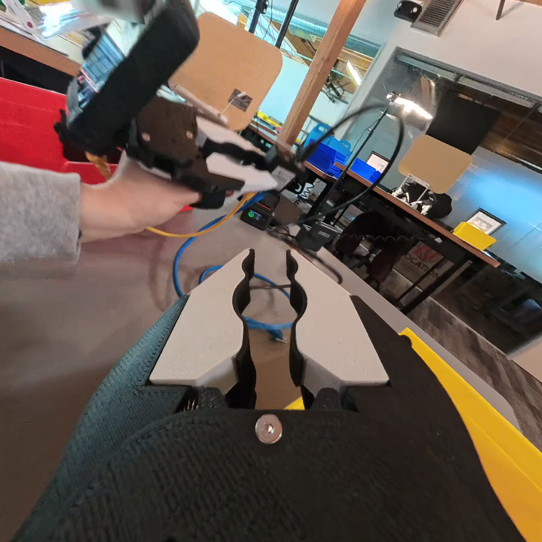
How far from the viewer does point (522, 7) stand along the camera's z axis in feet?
8.081

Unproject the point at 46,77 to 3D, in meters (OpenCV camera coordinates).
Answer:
(-0.544, -0.470, 0.552)

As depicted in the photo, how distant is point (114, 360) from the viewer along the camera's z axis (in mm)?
206

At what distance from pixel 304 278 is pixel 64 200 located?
0.629 feet

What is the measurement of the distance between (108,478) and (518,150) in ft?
14.116

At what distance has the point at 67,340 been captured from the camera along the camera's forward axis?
0.659ft

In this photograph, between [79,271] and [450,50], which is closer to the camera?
[79,271]

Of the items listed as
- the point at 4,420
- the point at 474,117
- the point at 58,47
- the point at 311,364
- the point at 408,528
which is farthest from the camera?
the point at 474,117

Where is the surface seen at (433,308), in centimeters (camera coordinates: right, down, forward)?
(222.9, 52.0, 311.4)

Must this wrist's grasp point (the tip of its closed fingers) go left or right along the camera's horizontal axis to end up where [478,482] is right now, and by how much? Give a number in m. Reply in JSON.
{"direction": "right", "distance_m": 0.042}

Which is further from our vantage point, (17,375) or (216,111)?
(216,111)

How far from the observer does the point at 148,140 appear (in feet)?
0.577

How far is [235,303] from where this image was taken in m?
0.094

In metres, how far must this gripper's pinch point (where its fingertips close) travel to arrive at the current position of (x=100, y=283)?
0.221

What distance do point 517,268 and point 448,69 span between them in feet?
8.789

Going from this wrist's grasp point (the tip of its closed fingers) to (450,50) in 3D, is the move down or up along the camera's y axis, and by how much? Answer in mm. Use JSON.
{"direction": "up", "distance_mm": 2744}

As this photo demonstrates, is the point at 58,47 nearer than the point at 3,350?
No

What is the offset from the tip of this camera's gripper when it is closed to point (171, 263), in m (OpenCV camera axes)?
(-0.148, 0.002, 0.184)

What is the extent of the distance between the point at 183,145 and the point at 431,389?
0.744ft

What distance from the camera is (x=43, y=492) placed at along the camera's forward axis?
0.443 ft

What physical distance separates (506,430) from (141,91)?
17.80 inches

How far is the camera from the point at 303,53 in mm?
4410

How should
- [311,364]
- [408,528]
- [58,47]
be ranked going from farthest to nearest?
[58,47] > [311,364] > [408,528]

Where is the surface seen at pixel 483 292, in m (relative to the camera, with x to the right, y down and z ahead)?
(2.906, 0.287, 3.102)

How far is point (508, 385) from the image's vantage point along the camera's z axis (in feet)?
7.631

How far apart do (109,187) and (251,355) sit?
226 millimetres

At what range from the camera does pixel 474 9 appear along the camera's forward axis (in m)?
2.668
